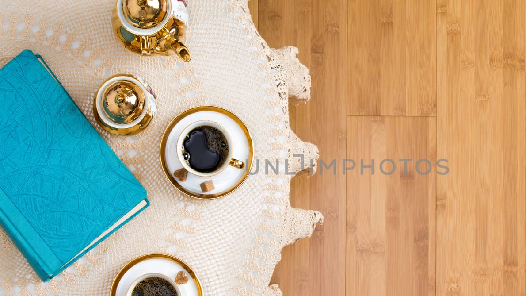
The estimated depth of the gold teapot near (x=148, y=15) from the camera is 27 inches.
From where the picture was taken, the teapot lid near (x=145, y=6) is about 27 inches away.
